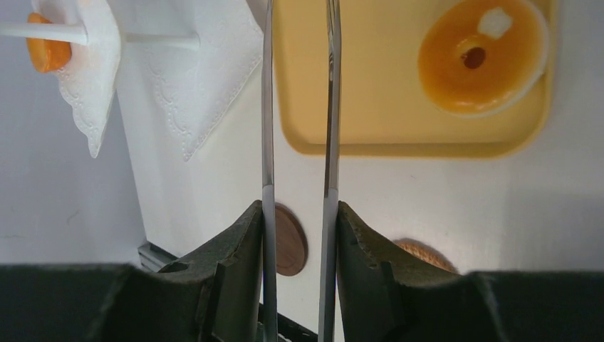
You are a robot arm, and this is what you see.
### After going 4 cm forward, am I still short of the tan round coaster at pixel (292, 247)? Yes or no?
Yes

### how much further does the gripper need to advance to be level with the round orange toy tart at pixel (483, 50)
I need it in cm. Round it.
8 cm

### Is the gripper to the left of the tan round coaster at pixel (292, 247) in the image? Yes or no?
No

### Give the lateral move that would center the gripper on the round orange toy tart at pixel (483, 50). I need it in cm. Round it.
10 cm to the right

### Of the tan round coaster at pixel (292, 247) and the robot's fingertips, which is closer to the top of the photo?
The robot's fingertips

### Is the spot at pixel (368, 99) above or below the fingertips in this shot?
Above

